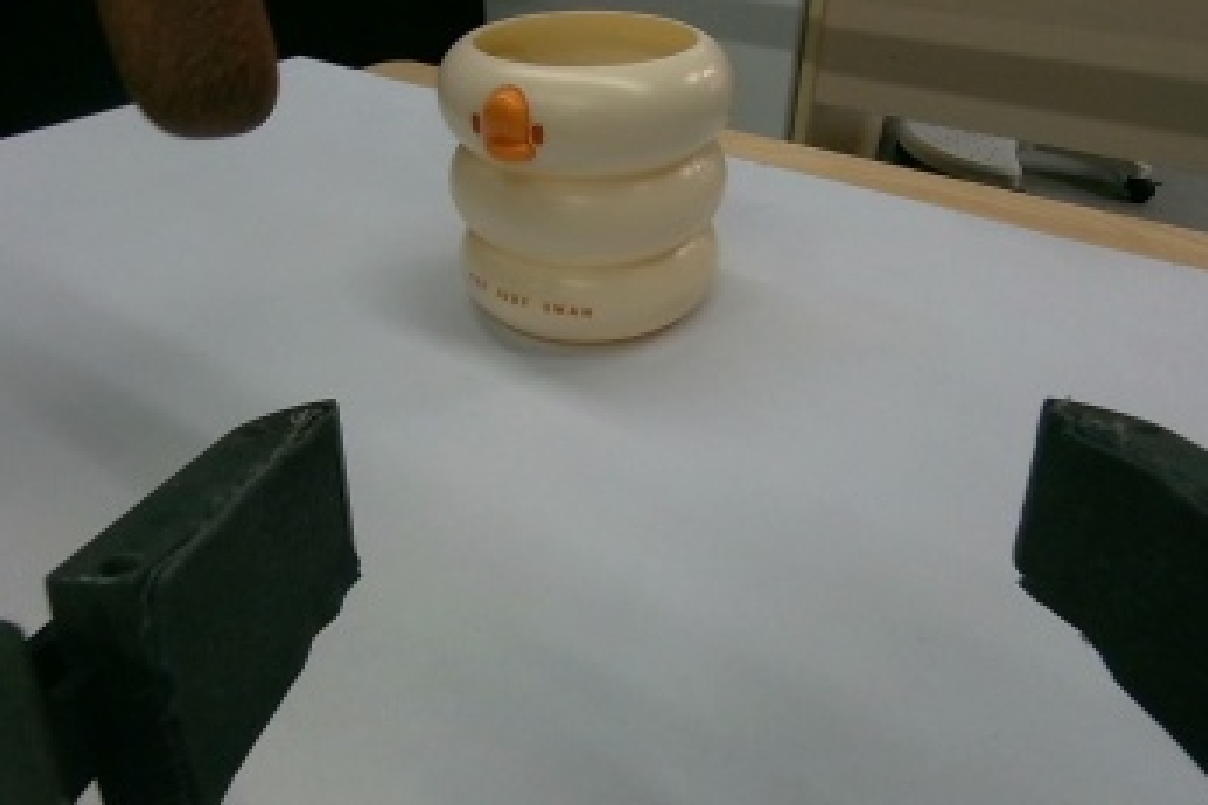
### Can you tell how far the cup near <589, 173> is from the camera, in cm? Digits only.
24.3

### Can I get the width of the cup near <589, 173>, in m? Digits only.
0.097

